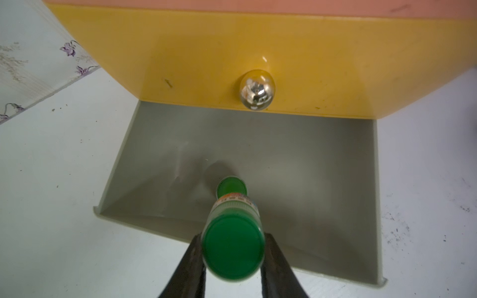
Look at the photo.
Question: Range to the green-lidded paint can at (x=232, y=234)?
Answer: 8.3 cm

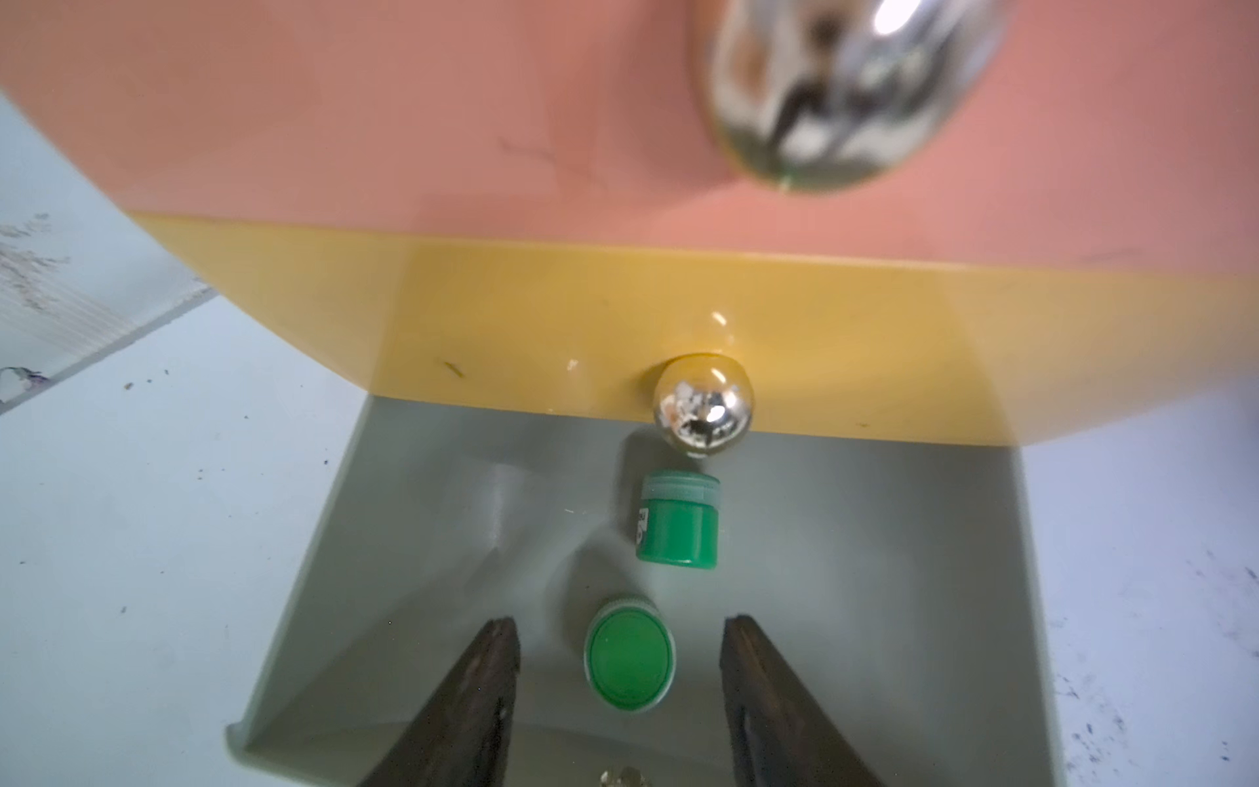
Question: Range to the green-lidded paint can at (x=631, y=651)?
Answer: 16.7 cm

